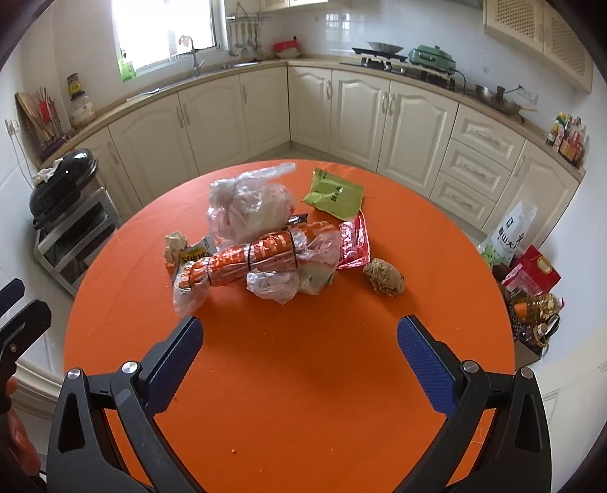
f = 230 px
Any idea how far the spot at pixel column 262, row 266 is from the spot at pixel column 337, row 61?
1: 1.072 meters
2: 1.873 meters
2
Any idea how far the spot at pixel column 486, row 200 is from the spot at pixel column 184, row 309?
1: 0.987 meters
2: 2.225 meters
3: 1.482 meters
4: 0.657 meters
3
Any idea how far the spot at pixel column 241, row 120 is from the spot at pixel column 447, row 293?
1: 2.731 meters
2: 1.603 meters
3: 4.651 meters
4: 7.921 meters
2
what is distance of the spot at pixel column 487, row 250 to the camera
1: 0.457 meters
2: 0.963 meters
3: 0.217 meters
2
